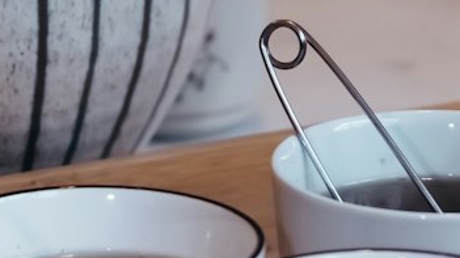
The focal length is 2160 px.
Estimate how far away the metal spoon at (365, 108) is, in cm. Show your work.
Edges: (292, 20), (430, 211)
True size across the view ~ 7.7 cm
Size in the image = sqrt((430 - 292)**2 + (211 - 20)**2) = 236 px
Distance = focal length * true size / size in the image = 2160 * 7.7 / 236 = 70.5 cm
